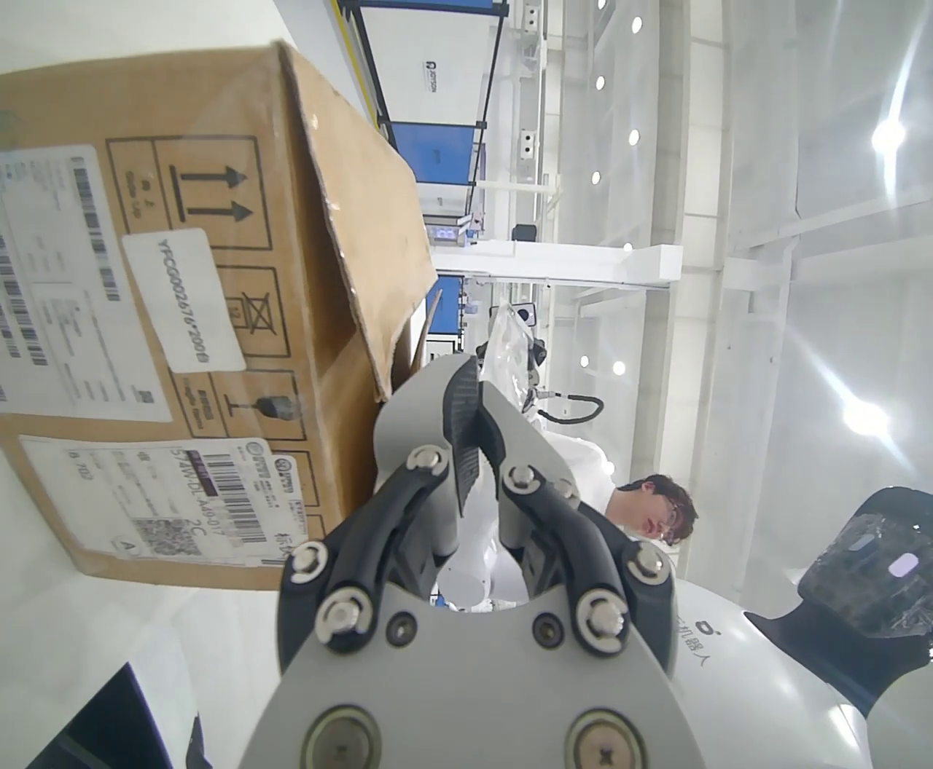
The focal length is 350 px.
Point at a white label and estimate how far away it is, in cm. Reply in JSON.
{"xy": [173, 268], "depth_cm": 11.1}
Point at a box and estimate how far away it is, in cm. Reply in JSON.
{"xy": [215, 260], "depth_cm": 11.1}
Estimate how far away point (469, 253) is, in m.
5.989
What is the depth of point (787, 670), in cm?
31.0
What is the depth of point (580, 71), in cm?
557.0
